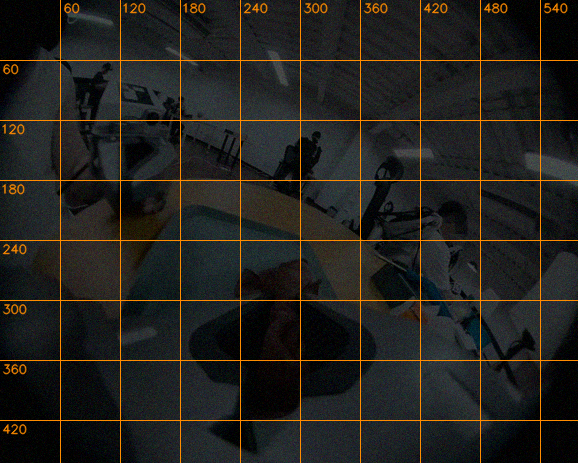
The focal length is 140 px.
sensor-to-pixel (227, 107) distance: 318.4 cm
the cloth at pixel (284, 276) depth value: 11.6 cm
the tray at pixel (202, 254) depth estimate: 15.6 cm
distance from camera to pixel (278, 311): 9.6 cm
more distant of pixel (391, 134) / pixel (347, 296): pixel (391, 134)
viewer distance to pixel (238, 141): 354.4 cm
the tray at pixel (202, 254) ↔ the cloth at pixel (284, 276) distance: 11.2 cm
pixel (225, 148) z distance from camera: 359.9 cm
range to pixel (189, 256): 14.3 cm
